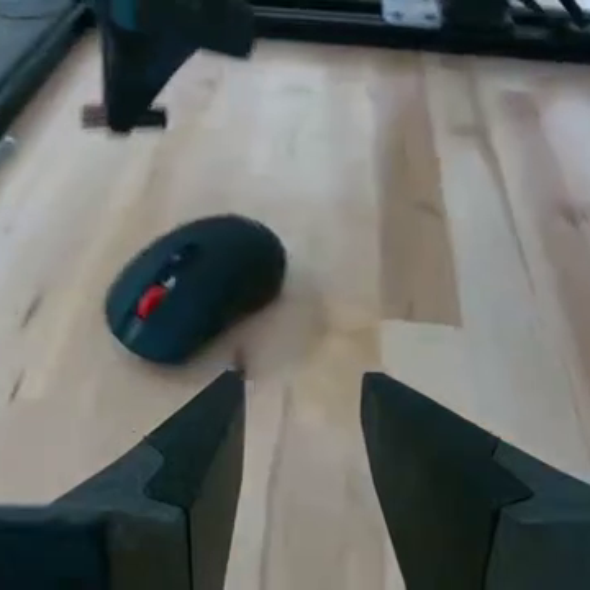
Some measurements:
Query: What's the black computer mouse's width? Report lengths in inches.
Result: 2.3
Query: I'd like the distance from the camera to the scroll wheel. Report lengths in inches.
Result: 10.0
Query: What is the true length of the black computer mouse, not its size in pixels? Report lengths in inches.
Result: 3.7
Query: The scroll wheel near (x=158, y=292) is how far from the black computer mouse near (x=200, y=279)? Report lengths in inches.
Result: 0.8
